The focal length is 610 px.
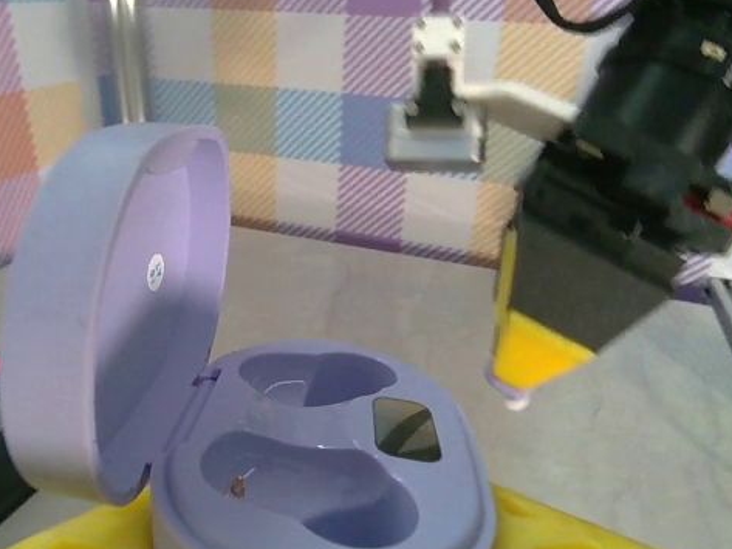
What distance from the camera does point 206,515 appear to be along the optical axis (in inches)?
2.32

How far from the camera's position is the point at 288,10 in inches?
28.46

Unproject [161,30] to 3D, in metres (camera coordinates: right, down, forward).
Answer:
(-0.265, -0.317, 0.775)

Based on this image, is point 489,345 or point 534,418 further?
point 489,345

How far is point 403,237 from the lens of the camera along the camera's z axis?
0.794 m

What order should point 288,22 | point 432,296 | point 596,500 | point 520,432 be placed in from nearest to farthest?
point 596,500 → point 520,432 → point 432,296 → point 288,22

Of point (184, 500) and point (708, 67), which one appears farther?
point (708, 67)

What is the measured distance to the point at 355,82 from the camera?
73.6 cm

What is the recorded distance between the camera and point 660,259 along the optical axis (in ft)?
0.734

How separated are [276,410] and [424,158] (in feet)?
0.609

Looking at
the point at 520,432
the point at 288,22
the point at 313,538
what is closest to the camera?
the point at 313,538

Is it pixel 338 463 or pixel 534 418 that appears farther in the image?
pixel 534 418

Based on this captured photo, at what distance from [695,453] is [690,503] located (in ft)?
0.177

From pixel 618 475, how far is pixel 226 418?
0.385 metres

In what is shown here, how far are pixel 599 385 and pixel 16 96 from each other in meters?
0.652

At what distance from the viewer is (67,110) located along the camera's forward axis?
717mm

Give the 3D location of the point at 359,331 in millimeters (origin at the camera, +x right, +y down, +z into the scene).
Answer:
(-6, 51, 543)

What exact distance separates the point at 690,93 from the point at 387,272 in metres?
0.452

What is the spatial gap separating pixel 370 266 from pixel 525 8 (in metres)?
0.317

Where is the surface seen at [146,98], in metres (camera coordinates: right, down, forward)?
(-0.298, -0.239, 0.808)

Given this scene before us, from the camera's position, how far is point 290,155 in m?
0.795

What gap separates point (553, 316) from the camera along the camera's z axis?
0.225 meters

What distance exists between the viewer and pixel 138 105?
800mm
